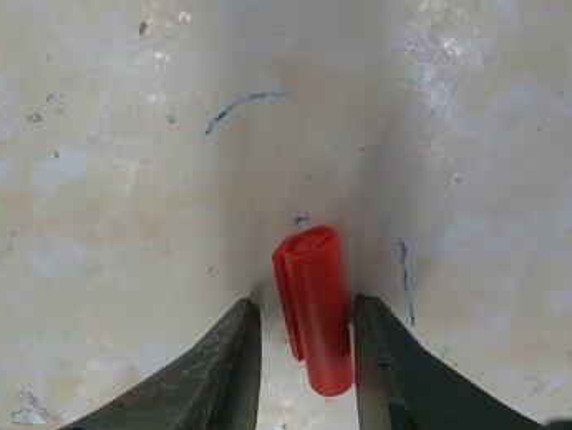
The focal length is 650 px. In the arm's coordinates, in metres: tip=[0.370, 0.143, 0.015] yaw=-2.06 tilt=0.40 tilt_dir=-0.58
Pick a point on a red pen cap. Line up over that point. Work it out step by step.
Red pen cap: pixel (309, 264)
Where the gripper would land: (308, 304)
Error right in the image ~ 0.000 m
Error up in the image ~ 0.016 m
Image right, in the arm's axes = (cos(yaw), sin(yaw)) = (cos(-2.06), sin(-2.06)) = (-0.470, -0.883)
Image up, in the arm's axes = (-sin(yaw), cos(yaw)) = (0.883, -0.470)
Move = error right * image right + error up * image up = 0.000 * (-0.470, -0.883) + 0.016 * (0.883, -0.470) = (0.014, -0.008) m
Goal = tip + move = (0.370, 0.143) + (0.014, -0.008) = (0.384, 0.135) m
Distance to move = sqrt(0.014**2 + (-0.008)**2) = 0.016 m
Lined up before moving (within 0.02 m)? 0.016 < 0.02, so yes
